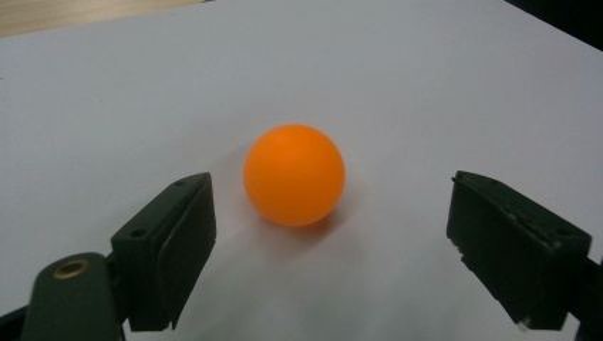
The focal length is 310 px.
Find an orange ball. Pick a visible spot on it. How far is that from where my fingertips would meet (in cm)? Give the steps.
Where the fingertips would meet: at (328, 191), depth ≈ 11.4 cm
Orange ball: at (295, 175), depth ≈ 10.6 cm
Forward = object depth - fingertip depth = 10.6 - 11.4 = -0.8 cm
Right of the fingertips ≈ -1.2 cm
Down from the fingertips ≈ -0.6 cm
Straight-line distance = √(forward² + right² + down²) = √((-0.8)² + (-1.2)² + (-0.6)²) = 1.6 cm
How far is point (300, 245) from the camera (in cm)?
12.7
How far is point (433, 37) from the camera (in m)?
0.246
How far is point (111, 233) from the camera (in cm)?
11.8
